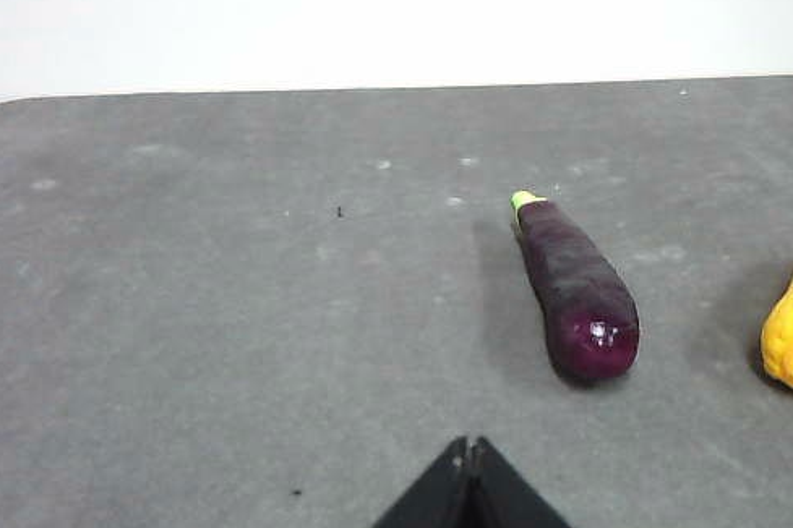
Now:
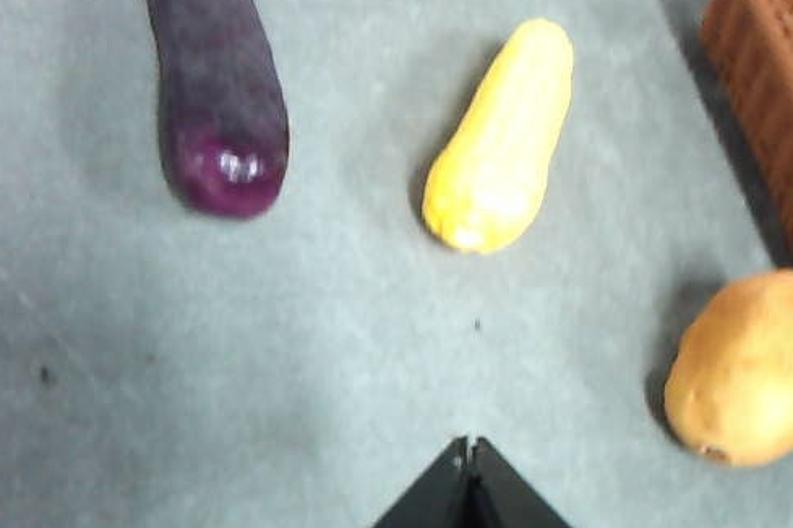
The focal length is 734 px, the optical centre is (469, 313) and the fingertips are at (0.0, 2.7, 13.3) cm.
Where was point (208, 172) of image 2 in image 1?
[584, 335]
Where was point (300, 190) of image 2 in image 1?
[655, 370]
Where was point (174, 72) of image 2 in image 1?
[553, 289]
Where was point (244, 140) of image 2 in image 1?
[604, 310]
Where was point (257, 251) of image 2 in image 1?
[628, 409]
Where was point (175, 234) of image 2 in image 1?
[567, 402]
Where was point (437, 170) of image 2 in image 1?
[766, 326]
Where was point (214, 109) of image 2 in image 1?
[581, 297]
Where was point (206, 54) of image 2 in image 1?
[572, 275]
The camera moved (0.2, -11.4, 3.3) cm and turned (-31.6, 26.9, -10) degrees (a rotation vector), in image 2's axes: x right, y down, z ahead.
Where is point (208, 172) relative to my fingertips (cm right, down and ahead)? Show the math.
Same point in image 1: (584, 335)
Lens distortion: small
With the camera's turn undone = (584, 335) rotated by (31.6, -26.9, 10) degrees = (248, -134)
Shift in y = -134 - 172 = -306 px
Pixels from centre = -134 - 313 = -447 px
Depth = (focal length × move down - pixels from centre × move ahead) / shift = (734 × (-11.4) - (-447) × 3.3) / (-306) = (-8367.6 - (-1475.1)) / (-306) = -6892.5 / (-306) = 22.5 cm
Right of the camera = (x - centre x) × depth / focal length = (208 - 469) × 22.5 / 734 = -8.0 cm
Down from the camera = (y - centre y) × depth / focal length = (172 - 313) × 22.5 / 734 = -4.3 cm
Offset = (right, down, depth) - fingertips = (-8.0, -4.3, 22.5) - (0.0, 2.7, 13.3) = (-8.0, -7.0, 9.2) cm
Is that point where the fingertips would close? no
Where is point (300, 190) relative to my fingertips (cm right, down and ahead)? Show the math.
Same point in image 1: (655, 370)
Lens distortion: small
With the camera's turn undone = (655, 370) rotated by (31.6, -26.9, 10) degrees = (323, -65)
Shift in y = -65 - 190 = -255 px
Pixels from centre = -65 - 313 = -378 px
Depth = (focal length × move down - pixels from centre × move ahead) / shift = (734 × (-11.4) - (-378) × 3.3) / (-255) = (-8367.6 - (-1247.4)) / (-255) = -7120.2 / (-255) = 27.9 cm
Right of the camera = (x - centre x) × depth / focal length = (300 - 469) × 27.9 / 734 = -6.4 cm
Down from the camera = (y - centre y) × depth / focal length = (190 - 313) × 27.9 / 734 = -4.7 cm
Offset = (right, down, depth) - fingertips = (-6.4, -4.7, 27.9) - (0.0, 2.7, 13.3) = (-6.4, -7.4, 14.6) cm
Is that point where the fingertips would close? no
